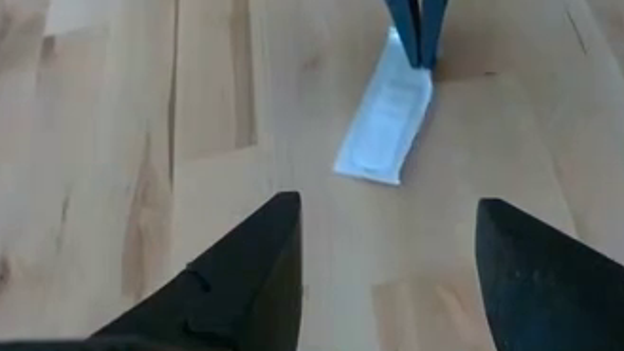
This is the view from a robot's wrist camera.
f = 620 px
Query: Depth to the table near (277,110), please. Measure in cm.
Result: About 31.0 cm
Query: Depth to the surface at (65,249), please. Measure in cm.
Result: About 29.9 cm
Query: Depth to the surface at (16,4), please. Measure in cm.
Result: About 39.7 cm
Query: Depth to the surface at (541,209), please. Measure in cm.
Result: About 25.6 cm
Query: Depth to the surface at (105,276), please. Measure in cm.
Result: About 28.7 cm
